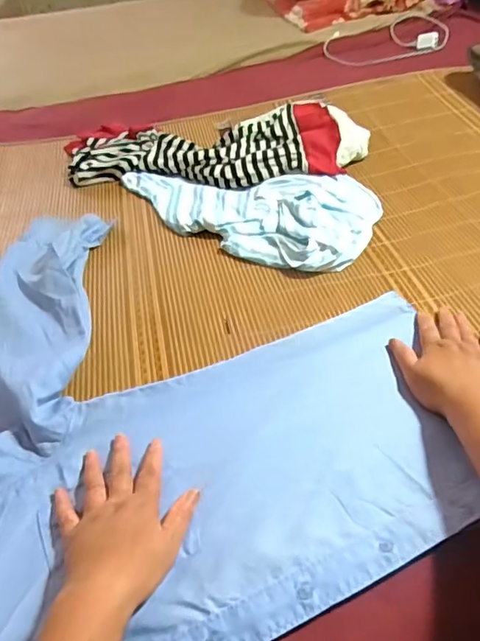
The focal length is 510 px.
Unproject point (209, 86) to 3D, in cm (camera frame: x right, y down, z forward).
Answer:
(-7.3, -56.0, 123.0)

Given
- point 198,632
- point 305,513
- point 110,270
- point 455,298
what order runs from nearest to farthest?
point 198,632 < point 305,513 < point 455,298 < point 110,270

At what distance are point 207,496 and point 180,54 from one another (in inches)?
54.50

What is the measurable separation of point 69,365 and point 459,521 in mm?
421

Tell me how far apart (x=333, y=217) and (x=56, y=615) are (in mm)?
616

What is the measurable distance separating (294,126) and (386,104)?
0.28 metres

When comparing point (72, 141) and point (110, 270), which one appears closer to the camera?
point (110, 270)

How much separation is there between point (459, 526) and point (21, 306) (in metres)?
0.57

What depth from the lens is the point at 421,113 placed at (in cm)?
104.9

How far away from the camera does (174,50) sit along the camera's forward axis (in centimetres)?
150.3

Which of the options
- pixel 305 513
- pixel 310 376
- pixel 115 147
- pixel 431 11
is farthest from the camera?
pixel 431 11

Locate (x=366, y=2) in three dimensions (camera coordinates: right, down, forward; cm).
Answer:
(36.5, -91.3, 147.4)

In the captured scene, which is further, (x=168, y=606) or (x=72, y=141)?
(x=72, y=141)

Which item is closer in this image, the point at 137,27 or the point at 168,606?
the point at 168,606

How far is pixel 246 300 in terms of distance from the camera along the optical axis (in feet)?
2.27

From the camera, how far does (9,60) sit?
150.4cm

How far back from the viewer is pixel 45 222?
863mm

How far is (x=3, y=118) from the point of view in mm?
1151

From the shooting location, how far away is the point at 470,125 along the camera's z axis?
99.5cm

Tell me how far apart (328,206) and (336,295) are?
180mm

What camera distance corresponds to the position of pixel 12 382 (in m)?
0.55

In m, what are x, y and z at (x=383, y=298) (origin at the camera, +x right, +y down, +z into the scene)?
(0.186, -0.028, 0.666)

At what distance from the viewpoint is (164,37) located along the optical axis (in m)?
1.55
